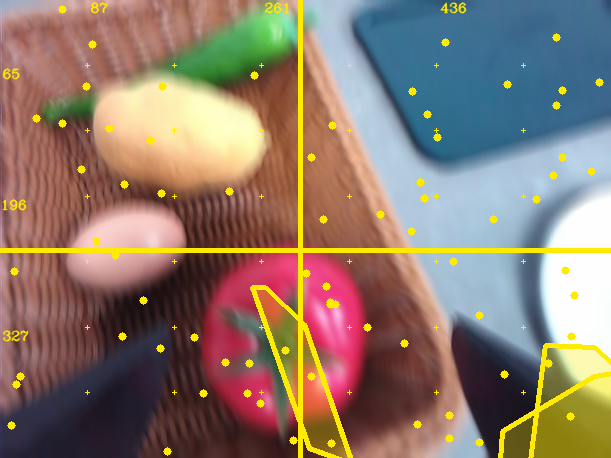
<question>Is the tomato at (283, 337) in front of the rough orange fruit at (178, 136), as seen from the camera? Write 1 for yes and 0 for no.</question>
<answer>1</answer>
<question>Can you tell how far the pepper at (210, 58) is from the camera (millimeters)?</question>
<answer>274 millimetres.</answer>
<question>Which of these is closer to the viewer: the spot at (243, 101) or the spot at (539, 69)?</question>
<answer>The spot at (243, 101).</answer>
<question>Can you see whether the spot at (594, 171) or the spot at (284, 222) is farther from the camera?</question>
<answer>The spot at (594, 171).</answer>
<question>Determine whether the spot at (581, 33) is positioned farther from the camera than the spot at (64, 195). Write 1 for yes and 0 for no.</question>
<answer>1</answer>
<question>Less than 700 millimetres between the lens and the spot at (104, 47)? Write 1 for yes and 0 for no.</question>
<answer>1</answer>
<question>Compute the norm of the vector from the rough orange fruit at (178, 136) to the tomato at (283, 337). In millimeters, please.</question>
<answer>123 millimetres.</answer>
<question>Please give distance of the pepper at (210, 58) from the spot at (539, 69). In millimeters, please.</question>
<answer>275 millimetres.</answer>
